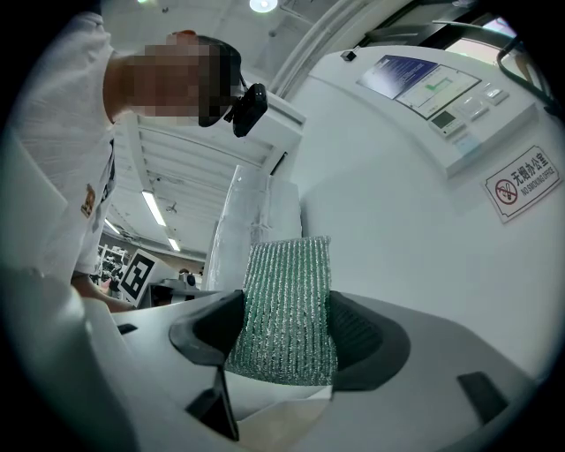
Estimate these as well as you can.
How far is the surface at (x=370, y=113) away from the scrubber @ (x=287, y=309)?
About 83.1 cm apart.

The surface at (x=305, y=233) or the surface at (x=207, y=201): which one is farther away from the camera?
It would be the surface at (x=207, y=201).

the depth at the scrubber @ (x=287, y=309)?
Depth: 8.4 cm.

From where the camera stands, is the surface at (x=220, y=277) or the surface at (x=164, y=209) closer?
The surface at (x=220, y=277) is closer.

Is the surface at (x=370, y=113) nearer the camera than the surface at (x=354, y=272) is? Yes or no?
No

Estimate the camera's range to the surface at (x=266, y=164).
It's 153.5 cm away.

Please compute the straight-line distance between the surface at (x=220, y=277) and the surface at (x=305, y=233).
Straight line: 45.8 cm.

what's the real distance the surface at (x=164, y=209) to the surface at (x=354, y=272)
Around 327.2 cm.

